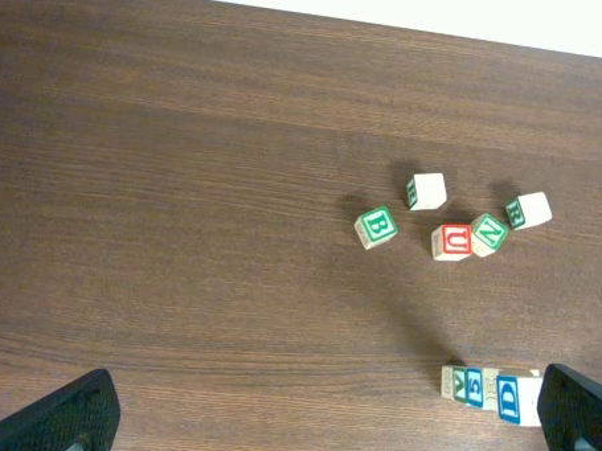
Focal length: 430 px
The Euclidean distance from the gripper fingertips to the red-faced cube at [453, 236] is 0.355 m.
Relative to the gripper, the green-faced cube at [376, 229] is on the right.
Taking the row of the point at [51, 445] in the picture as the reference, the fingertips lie above it.
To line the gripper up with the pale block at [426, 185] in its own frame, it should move 0.096 m right and 0.072 m down.
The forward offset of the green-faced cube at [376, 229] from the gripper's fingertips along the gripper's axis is 0.312 m.
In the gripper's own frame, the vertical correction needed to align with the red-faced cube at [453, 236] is 0.113 m down.
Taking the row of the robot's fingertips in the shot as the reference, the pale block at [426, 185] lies above it.
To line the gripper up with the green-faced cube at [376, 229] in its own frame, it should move 0.043 m right and 0.105 m down.
